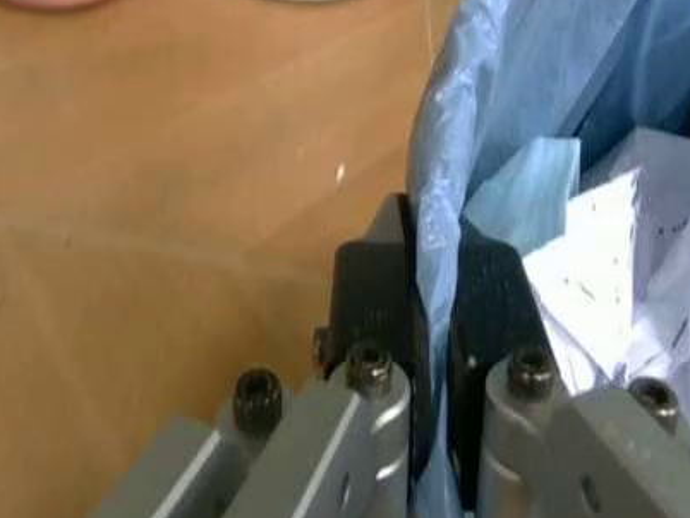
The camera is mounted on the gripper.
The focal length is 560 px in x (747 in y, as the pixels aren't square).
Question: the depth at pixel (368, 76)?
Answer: approximately 68.3 centimeters

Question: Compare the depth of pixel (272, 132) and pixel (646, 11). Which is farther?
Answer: pixel (272, 132)

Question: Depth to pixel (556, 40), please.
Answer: approximately 16.3 centimeters

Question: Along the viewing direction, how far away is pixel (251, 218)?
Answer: approximately 54.8 centimeters

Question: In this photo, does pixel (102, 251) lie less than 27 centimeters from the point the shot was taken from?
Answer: no

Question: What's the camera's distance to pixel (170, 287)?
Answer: approximately 49.9 centimeters

